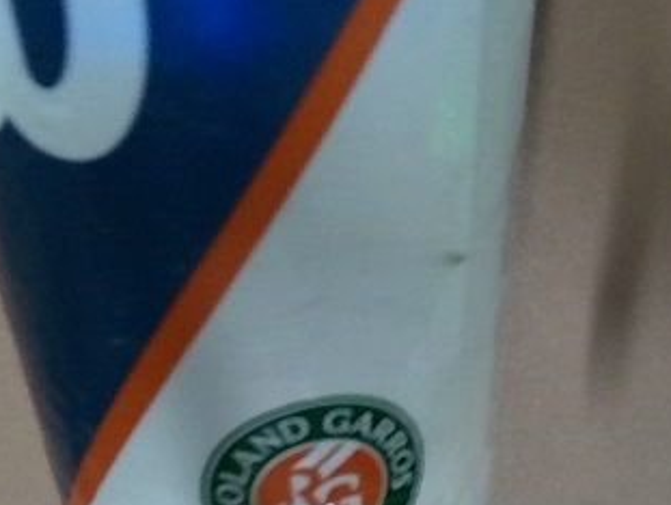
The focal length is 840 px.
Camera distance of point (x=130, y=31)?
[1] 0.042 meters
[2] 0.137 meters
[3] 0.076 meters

[3]

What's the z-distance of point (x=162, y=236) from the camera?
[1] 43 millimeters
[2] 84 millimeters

[2]

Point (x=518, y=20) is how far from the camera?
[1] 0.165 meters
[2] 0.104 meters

[2]

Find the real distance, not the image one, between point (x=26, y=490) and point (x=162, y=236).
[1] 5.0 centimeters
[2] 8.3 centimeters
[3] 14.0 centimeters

[3]

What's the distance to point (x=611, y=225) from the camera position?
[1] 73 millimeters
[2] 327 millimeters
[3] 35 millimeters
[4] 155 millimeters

[4]

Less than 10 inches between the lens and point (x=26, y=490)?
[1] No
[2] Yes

[2]

